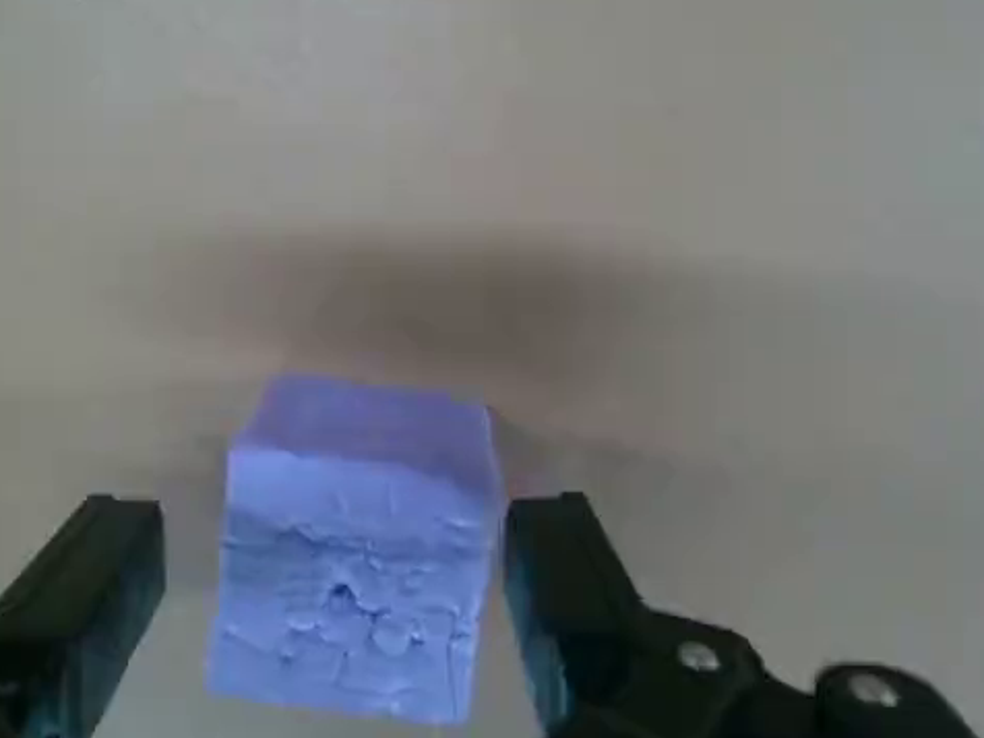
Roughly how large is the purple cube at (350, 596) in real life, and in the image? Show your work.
Real span ≈ 7.7 cm
Edges: (335, 710), (378, 388)
Span in the image = √((378 − 335)² + (710 − 388)²) = 325 px
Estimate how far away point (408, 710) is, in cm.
17.3
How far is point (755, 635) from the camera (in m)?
0.235
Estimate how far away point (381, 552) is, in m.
0.169
